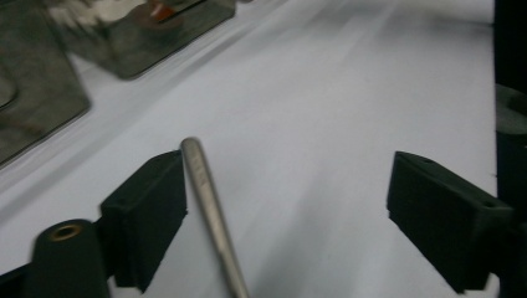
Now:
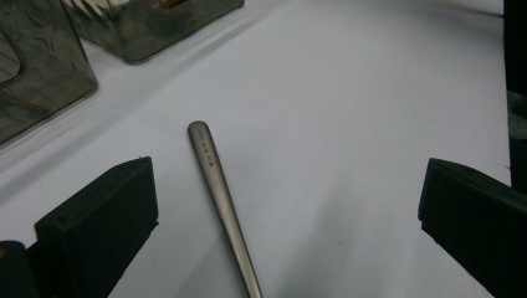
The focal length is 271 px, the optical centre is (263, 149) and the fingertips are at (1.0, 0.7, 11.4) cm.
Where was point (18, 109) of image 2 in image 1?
[12, 132]
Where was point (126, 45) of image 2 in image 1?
[118, 61]
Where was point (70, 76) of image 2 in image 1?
[63, 96]
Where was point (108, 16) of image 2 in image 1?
[99, 33]
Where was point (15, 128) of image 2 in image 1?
[11, 150]
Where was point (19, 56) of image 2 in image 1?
[14, 80]
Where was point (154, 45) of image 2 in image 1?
[146, 60]
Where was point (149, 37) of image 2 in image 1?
[141, 53]
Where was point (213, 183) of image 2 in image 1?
[205, 200]
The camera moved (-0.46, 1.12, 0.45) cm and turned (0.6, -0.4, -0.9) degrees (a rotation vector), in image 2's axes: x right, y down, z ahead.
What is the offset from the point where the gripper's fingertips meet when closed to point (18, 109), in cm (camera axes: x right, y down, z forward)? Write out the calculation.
Same point in image 1: (12, 132)
Lens distortion: small
Without the rotation = (12, 132) rotated by (-0.6, 0.4, 0.9) degrees = (16, 131)
Parallax in y = 131 - 109 = 22 px
Pixels from centre = 131 - 149 = -18 px
Depth = (focal length * move down - pixels from centre * move ahead) / parallax = (271 * 1.12 - (-18) * 0.45) / 22 = (303.52 - (-8.1)) / 22 = 311.62 / 22 = 14.2 cm
Right of the camera: about -13.0 cm
Down from the camera: about -2.1 cm
Offset = (right, down, depth) - fingertips = (-13.0, -2.1, 14.2) - (1.0, 0.7, 11.4) = (-14.0, -2.8, 2.8) cm
Between the fingers? no
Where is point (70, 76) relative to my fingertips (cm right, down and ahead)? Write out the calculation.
Same point in image 1: (63, 96)
Lens distortion: small
Without the rotation = (63, 96) rotated by (-0.6, 0.4, 0.9) degrees = (67, 96)
Parallax in y = 96 - 76 = 20 px
Pixels from centre = 96 - 149 = -53 px
Depth = (focal length * move down - pixels from centre * move ahead) / parallax = (271 * 1.12 - (-53) * 0.45) / 20 = (303.52 - (-23.85)) / 20 = 327.37 / 20 = 16.4 cm
Right of the camera: about -11.9 cm
Down from the camera: about -4.5 cm
Offset = (right, down, depth) - fingertips = (-11.9, -4.5, 16.4) - (1.0, 0.7, 11.4) = (-12.9, -5.2, 5.0) cm
Between the fingers? no
